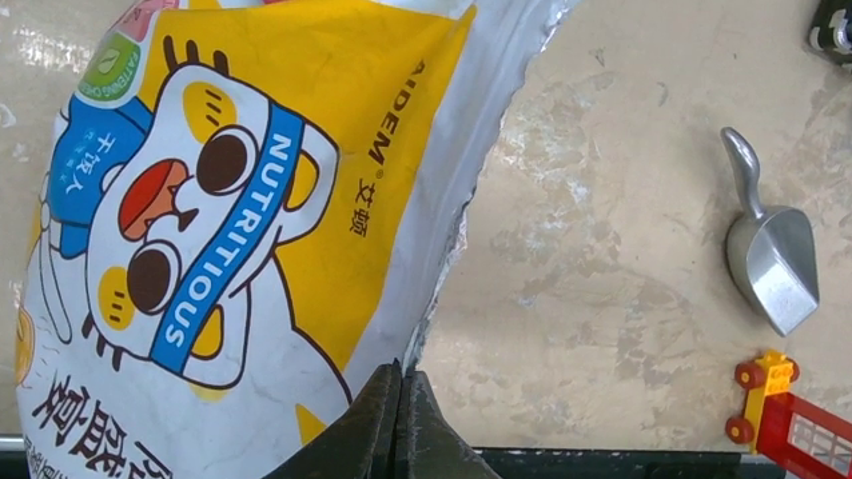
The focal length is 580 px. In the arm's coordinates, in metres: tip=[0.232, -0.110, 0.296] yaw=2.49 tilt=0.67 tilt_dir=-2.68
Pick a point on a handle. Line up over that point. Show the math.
Handle: at (744, 163)
Going straight down, the gripper lands at: (286, 220)
Gap right in the picture: about 0.365 m
Gap up in the picture: about 0.039 m
Picture right, in the arm's axes = (cos(yaw), sin(yaw)) = (cos(2.49), sin(2.49)) = (-0.795, 0.606)
Picture up, in the arm's axes = (-sin(yaw), cos(yaw)) = (-0.606, -0.795)
Move = gap right * picture right + gap up * picture up = 0.365 * (-0.795, 0.606) + 0.039 * (-0.606, -0.795) = (-0.314, 0.190) m
Target = tip + move = (0.232, -0.110) + (-0.314, 0.190) = (-0.082, 0.080) m
Distance to move = sqrt((-0.314)^2 + 0.190^2) = 0.367 m
Lined up before the move (within 0.02 m)? 0.367 >= 0.02, so no
